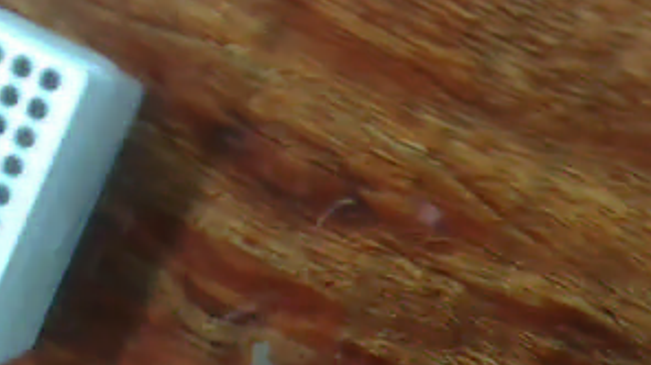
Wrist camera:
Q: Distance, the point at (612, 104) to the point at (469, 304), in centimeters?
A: Approximately 10 cm.
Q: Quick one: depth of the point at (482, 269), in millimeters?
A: Depth: 388 mm.
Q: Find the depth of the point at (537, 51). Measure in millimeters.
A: Somewhere near 387 mm.
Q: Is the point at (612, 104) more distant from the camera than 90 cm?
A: no
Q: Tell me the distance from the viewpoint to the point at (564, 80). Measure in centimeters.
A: Roughly 39 cm.
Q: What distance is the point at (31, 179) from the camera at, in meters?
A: It's 0.34 m away.
